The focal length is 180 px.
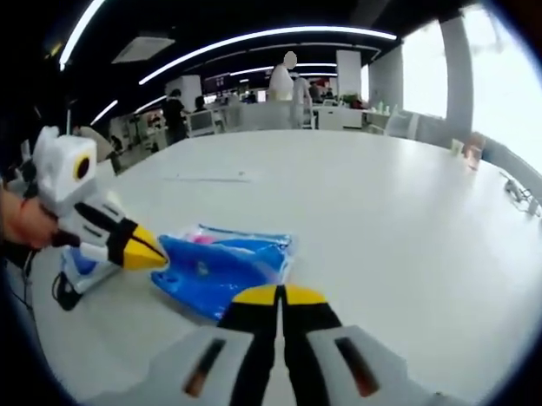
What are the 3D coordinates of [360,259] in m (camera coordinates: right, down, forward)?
(0.103, 0.066, 0.184)

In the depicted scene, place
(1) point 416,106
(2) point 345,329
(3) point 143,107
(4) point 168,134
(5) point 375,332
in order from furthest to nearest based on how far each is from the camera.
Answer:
1. (3) point 143,107
2. (4) point 168,134
3. (1) point 416,106
4. (5) point 375,332
5. (2) point 345,329

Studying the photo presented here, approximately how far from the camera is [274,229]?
24.7 cm

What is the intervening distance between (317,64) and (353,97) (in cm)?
310.6

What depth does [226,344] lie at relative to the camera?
0.05 metres

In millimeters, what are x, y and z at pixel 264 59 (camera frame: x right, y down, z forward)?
(-245, -4459, 4357)

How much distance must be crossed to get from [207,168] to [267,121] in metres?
0.87

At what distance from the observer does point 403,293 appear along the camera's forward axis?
13.4cm

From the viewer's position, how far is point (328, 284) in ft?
0.54

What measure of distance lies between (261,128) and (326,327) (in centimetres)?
132.3

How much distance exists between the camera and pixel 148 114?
434.5 cm

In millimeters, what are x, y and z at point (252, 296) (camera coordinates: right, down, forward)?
(-11, 54, 96)

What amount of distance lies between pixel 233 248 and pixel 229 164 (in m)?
0.39

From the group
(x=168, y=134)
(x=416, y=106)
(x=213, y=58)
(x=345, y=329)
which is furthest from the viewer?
(x=213, y=58)

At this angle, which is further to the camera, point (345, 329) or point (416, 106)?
point (416, 106)

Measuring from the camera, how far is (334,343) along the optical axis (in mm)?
52

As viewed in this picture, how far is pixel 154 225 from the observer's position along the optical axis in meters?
0.28

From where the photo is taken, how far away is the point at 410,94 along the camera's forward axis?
93.02 inches

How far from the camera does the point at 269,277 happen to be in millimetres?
131

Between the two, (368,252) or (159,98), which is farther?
(159,98)

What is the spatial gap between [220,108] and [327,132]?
8.933 ft

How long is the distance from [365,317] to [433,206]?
0.889ft

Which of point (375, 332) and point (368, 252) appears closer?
point (375, 332)
